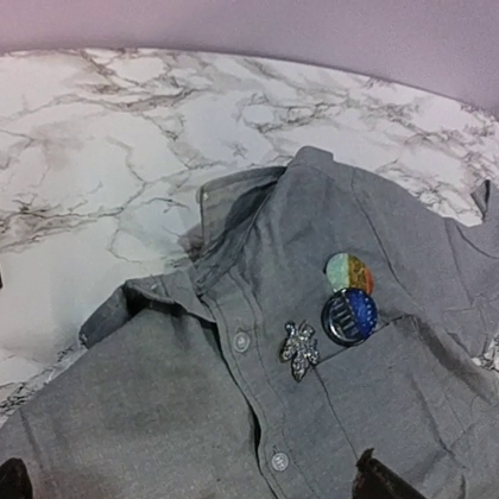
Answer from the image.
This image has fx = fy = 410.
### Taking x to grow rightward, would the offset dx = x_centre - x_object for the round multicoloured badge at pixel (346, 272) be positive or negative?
negative

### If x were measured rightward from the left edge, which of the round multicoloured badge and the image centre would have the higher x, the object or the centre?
the object

